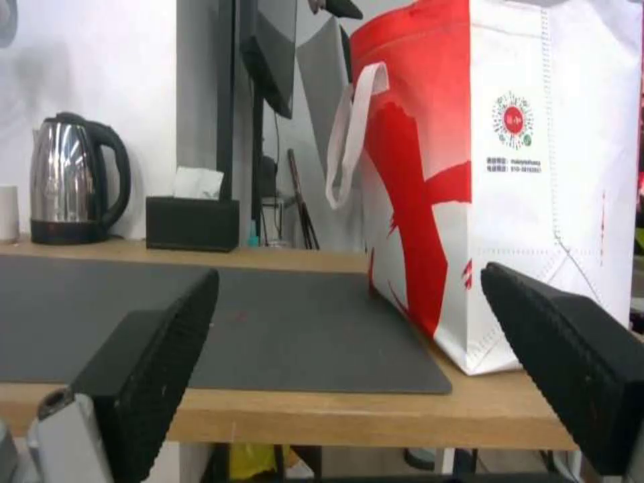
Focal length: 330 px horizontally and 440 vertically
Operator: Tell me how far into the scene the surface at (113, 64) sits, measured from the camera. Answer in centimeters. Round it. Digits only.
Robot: 86
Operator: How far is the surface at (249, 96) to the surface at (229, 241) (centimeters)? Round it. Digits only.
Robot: 63
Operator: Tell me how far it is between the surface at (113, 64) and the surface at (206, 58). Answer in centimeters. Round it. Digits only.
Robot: 27
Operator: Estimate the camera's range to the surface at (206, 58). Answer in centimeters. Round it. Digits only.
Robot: 104
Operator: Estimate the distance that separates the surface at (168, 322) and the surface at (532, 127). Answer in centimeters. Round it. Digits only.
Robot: 35
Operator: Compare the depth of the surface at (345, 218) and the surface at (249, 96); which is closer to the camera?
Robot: surface at (249, 96)
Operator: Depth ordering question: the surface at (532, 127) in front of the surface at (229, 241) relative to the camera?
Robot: Yes
